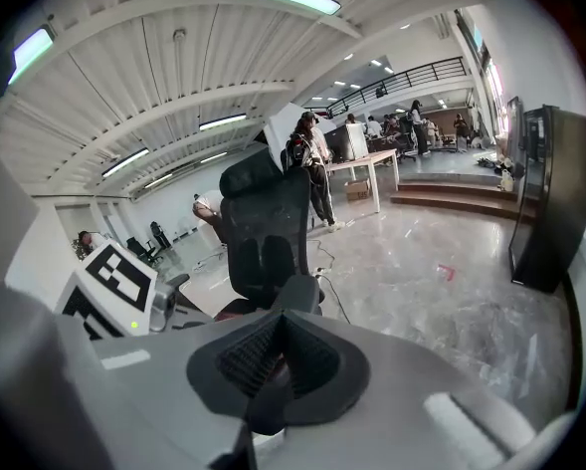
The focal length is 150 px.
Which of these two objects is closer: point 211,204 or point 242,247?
point 242,247

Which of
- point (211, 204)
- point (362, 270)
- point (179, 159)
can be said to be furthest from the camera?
point (179, 159)

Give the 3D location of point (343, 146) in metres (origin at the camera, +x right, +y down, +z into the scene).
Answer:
(0.726, -1.246, 1.909)

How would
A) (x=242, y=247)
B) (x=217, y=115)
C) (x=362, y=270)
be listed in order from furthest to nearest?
1. (x=217, y=115)
2. (x=362, y=270)
3. (x=242, y=247)

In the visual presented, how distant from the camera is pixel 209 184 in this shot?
4685mm

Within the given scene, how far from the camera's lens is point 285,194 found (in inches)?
24.60

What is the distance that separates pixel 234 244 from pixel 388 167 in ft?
14.718

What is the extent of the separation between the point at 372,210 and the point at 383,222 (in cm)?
43.0

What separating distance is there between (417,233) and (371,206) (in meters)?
1.013

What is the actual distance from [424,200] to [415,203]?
142 millimetres

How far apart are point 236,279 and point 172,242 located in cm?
550.7

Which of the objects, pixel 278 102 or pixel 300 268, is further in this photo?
pixel 278 102

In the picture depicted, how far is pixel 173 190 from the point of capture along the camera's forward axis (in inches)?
165.39

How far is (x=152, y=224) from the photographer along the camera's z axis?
3987 mm

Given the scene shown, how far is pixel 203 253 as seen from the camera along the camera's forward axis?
2968 mm

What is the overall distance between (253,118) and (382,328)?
569.4cm

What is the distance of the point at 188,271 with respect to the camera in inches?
94.96

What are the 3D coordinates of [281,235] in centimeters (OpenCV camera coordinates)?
(-5.1, 0.2, 63.5)

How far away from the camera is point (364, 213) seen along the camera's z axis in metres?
2.131

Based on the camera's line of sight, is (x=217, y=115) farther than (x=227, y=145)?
No

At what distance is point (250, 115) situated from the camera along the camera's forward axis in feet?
12.037

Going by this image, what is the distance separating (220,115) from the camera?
307.4 centimetres

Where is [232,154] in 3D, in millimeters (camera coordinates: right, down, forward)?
(-2185, -2926, 4854)
